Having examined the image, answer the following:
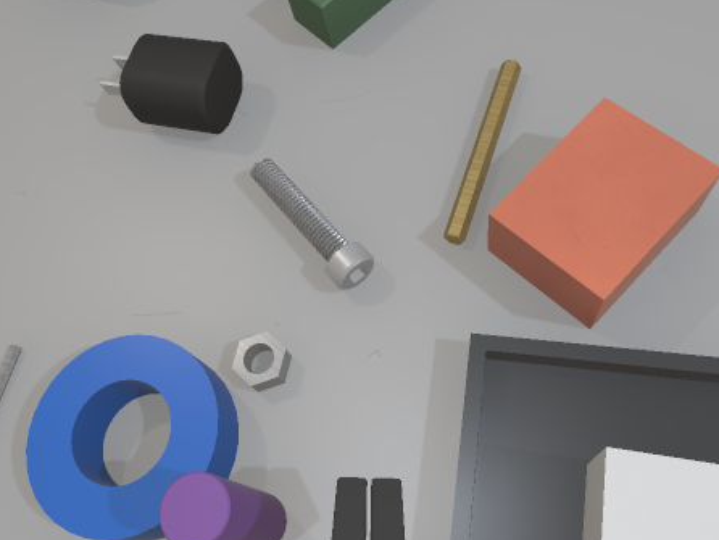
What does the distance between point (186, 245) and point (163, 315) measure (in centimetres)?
2.7

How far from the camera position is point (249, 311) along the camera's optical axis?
233 mm

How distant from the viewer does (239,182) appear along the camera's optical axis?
0.836 feet

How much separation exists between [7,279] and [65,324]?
0.034 m

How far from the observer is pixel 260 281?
0.237 metres

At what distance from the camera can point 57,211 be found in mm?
263

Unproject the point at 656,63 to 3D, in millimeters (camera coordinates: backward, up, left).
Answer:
(-246, 75, -108)

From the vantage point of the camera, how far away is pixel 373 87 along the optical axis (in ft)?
0.862

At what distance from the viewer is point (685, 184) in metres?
0.198

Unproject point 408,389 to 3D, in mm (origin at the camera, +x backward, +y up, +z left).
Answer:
(-213, -38, -16)

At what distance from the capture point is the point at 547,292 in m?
0.215

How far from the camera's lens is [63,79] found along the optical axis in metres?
0.291
